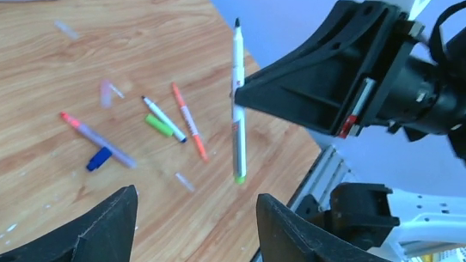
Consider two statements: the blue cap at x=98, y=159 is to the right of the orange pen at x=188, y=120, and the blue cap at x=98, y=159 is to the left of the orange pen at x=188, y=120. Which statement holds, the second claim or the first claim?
the second claim
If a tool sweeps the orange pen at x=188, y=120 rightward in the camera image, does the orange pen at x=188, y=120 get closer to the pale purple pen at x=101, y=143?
no
